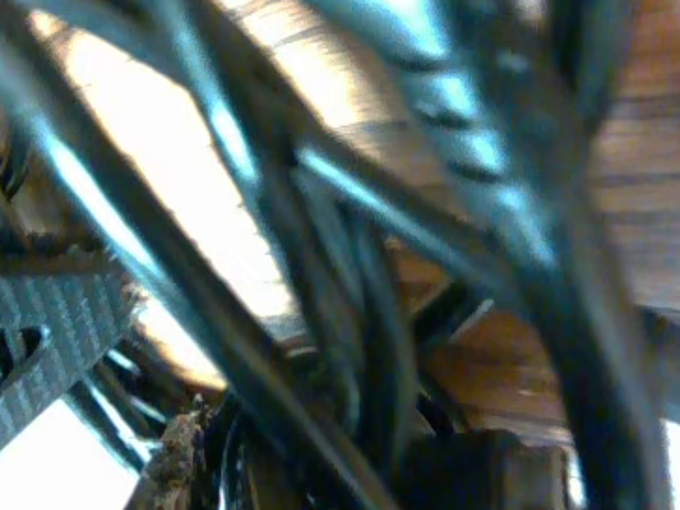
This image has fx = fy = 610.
**4 centimeters — is the spot at (x=448, y=182) closer than that to the camera? Return JSON.**
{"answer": false}

**Which one's further back, the spot at (x=171, y=188) or the spot at (x=278, y=199)? Return JSON.**
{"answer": "spot at (x=171, y=188)"}

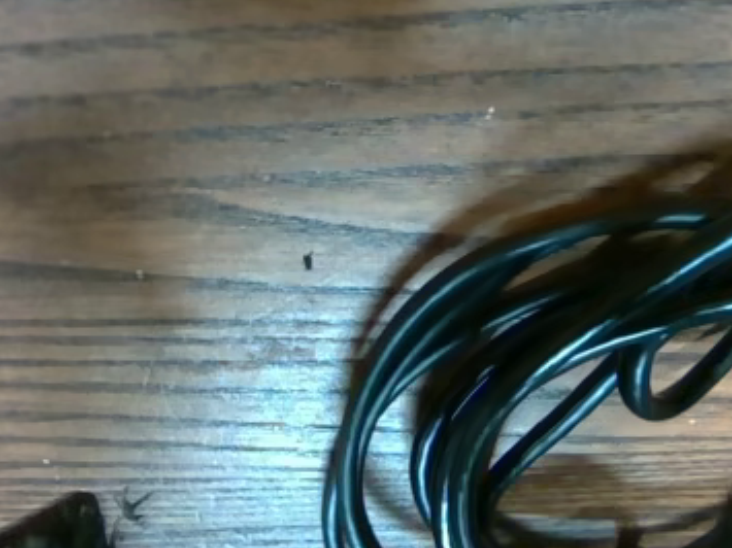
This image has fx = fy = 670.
**7 centimeters — is the spot at (x=363, y=316) closer than that to the camera? Return JSON.**
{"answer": false}

**Which one's further back, the spot at (x=9, y=460) or the spot at (x=599, y=99)? Return JSON.**
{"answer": "spot at (x=9, y=460)"}

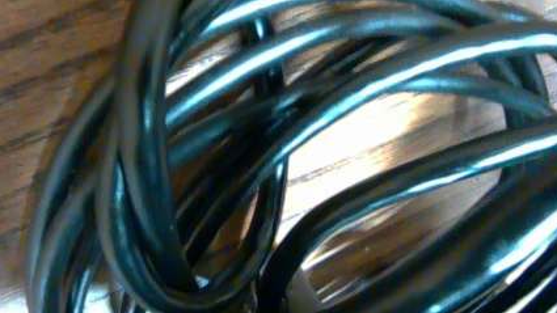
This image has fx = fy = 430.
**10 centimeters — is the spot at (x=395, y=30) closer than that to the camera? Return JSON.**
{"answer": true}

**Which one's further back, the spot at (x=441, y=125) or the spot at (x=357, y=311)? Return JSON.**
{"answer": "spot at (x=441, y=125)"}

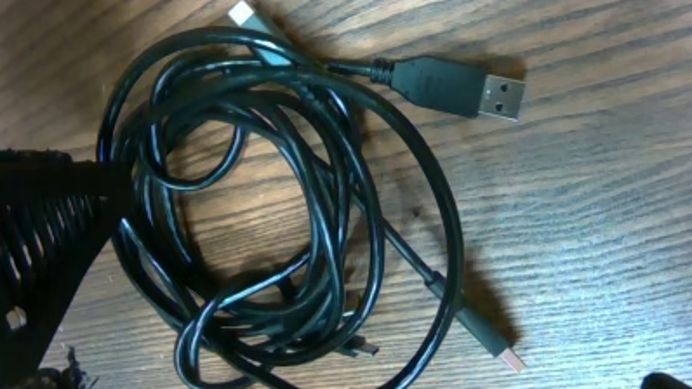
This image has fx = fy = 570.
**50 centimeters — is the spot at (x=98, y=82) closer than that to the camera? Return JSON.**
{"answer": true}

**Which one's further back, the spot at (x=134, y=353) or the spot at (x=421, y=261)? Return JSON.**
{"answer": "spot at (x=134, y=353)"}

